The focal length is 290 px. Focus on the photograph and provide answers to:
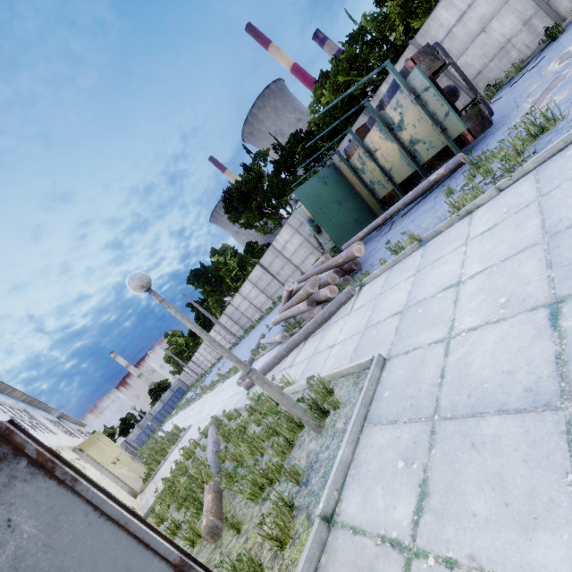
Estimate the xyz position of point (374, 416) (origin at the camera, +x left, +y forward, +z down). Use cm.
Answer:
(-104, 334, 152)

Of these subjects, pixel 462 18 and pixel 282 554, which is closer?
pixel 282 554

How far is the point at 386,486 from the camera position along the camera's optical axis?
2520mm

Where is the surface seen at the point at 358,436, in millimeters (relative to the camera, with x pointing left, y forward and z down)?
(-838, 3289, 1732)

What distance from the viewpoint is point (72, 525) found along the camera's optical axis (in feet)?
2.51

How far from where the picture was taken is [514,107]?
7406 millimetres

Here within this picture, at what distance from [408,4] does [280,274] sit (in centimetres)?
1756

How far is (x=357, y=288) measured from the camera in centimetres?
741

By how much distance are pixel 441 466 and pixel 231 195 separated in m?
23.3

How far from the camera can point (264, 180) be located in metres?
25.5

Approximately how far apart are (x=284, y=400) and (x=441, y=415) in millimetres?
2099

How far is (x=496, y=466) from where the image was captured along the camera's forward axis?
1905 mm

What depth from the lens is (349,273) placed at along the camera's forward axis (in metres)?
9.86

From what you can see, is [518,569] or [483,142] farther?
[483,142]

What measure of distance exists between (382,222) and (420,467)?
862cm

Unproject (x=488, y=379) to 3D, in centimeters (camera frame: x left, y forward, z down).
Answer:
(-171, 242, 79)

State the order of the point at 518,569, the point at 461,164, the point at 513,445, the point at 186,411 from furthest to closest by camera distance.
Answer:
the point at 186,411, the point at 461,164, the point at 513,445, the point at 518,569

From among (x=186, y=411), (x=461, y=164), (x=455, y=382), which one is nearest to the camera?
(x=455, y=382)

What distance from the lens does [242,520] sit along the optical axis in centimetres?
415

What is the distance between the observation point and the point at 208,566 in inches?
161

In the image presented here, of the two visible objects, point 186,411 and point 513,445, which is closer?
point 513,445

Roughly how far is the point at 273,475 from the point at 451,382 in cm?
280

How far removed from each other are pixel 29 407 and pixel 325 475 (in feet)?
65.1
